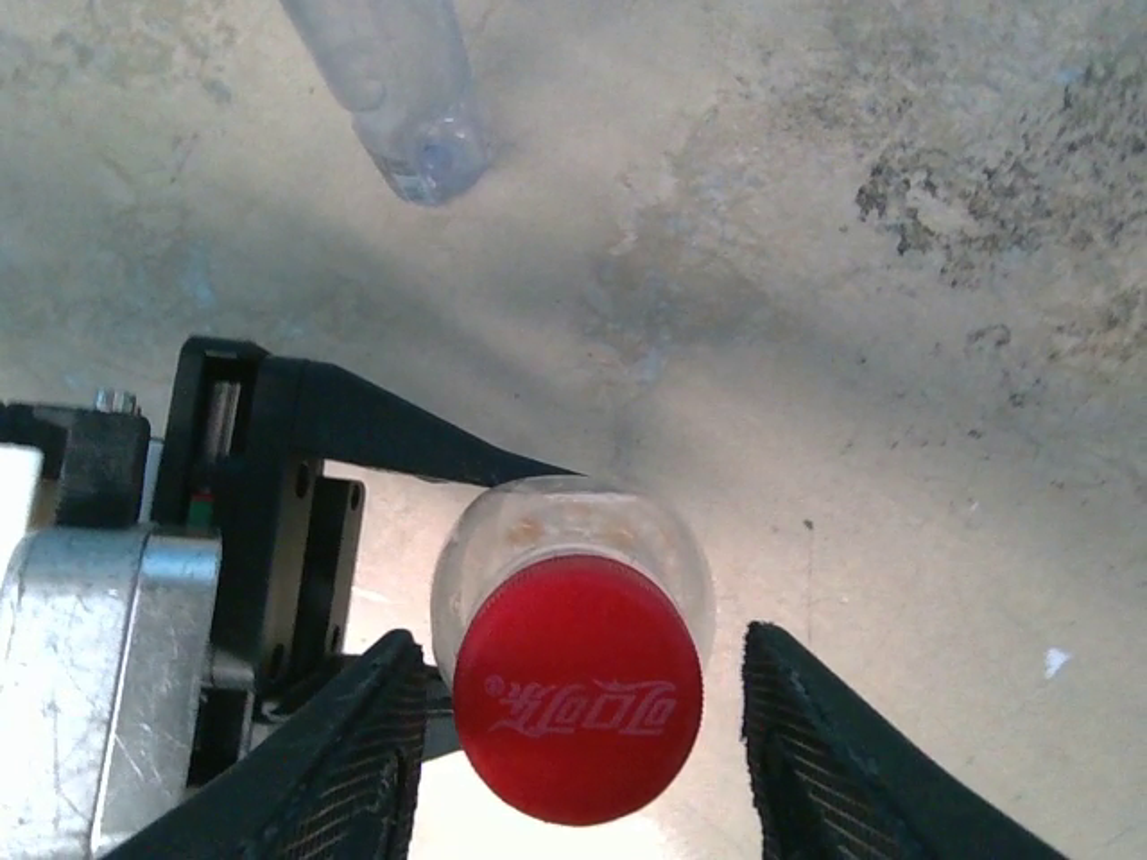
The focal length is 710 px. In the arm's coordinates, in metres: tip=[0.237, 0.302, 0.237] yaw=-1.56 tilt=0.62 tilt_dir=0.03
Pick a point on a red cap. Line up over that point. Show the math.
Red cap: pixel (579, 667)
Spot straight below the gripper: (584, 665)
Gap right in the image ~ 0.000 m
Gap up in the image ~ 0.001 m
Image right, in the arm's axes = (cos(yaw), sin(yaw)) = (cos(-1.56), sin(-1.56)) = (0.011, -1.000)
Image up, in the arm's axes = (-sin(yaw), cos(yaw)) = (1.000, 0.011)
Move = gap right * image right + gap up * image up = 0.000 * (0.011, -1.000) + 0.001 * (1.000, 0.011) = (0.001, 0.000) m
New position = tip + move = (0.237, 0.302) + (0.001, 0.000) = (0.238, 0.302) m
Length of the move = sqrt(0.001**2 + 0.000**2) = 0.001 m
Lined up to begin with (within 0.02 m)? 0.001 < 0.02, so yes
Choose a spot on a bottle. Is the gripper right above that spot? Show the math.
Bottle: pixel (391, 61)
Spot straight below the gripper: (584, 665)
Gap right in the image ~ -0.066 m
Gap up in the image ~ 0.175 m
Image right, in the arm's axes = (cos(yaw), sin(yaw)) = (cos(-1.56), sin(-1.56)) = (0.011, -1.000)
Image up, in the arm's axes = (-sin(yaw), cos(yaw)) = (1.000, 0.011)
Move = gap right * image right + gap up * image up = -0.066 * (0.011, -1.000) + 0.175 * (1.000, 0.011) = (0.174, 0.068) m
New position = tip + move = (0.237, 0.302) + (0.174, 0.068) = (0.411, 0.370) m
Length of the move = sqrt(0.174**2 + 0.068**2) = 0.187 m
Lined up (within 0.02 m)? 0.187 >= 0.02, so no
